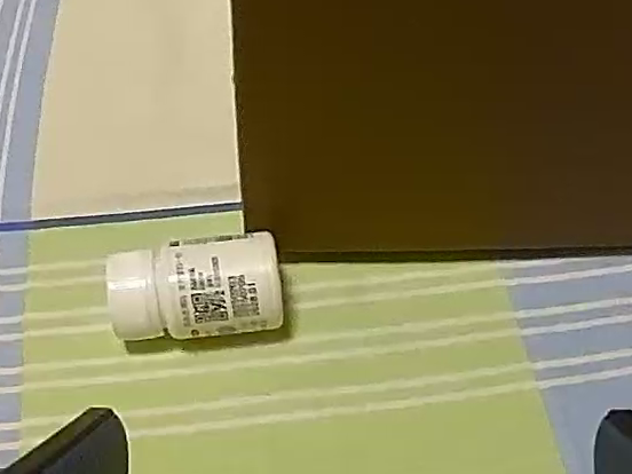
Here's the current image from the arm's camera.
* **the small white pill bottle at (216, 285) distance from lens:** 22.6 cm
* **object width the small white pill bottle at (216, 285):** 2.6 cm
* **the small white pill bottle at (216, 285) max extent:** 4.8 cm
